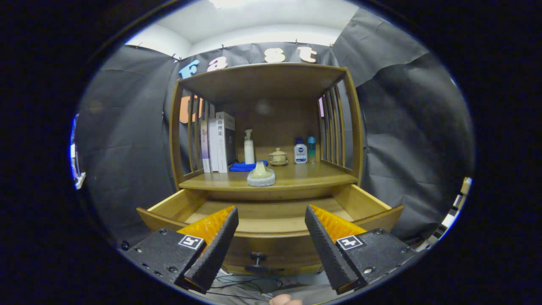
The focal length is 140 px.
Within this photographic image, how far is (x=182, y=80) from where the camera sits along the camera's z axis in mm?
299

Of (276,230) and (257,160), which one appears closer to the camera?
(276,230)

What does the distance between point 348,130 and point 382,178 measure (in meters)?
0.470

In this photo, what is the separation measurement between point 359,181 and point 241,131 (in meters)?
0.578

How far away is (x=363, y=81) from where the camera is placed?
0.680 meters

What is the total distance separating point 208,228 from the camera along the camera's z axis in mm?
87

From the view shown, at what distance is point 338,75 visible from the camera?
0.330m

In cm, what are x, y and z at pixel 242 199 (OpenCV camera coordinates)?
(-11.8, 18.9, 46.8)

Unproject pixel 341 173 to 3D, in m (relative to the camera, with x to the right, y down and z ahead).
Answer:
(0.215, 0.068, 0.397)

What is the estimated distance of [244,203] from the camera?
45.1 centimetres

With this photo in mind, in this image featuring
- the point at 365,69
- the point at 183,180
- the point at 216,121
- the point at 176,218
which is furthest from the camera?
the point at 365,69

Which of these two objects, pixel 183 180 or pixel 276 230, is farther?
pixel 183 180

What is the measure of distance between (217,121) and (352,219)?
0.598 m

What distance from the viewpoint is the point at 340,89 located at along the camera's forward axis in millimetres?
883

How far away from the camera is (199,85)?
36.5cm

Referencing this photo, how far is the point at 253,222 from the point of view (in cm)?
32.8

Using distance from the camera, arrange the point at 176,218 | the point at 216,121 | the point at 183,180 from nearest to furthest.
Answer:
the point at 176,218 < the point at 183,180 < the point at 216,121

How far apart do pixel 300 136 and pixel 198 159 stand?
48.4 centimetres

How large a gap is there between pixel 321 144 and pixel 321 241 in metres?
0.605

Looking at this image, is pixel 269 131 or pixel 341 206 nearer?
pixel 341 206

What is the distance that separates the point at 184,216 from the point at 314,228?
38.1 centimetres

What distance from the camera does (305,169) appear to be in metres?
0.514

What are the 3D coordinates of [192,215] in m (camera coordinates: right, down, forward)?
(-0.260, 0.221, 0.331)
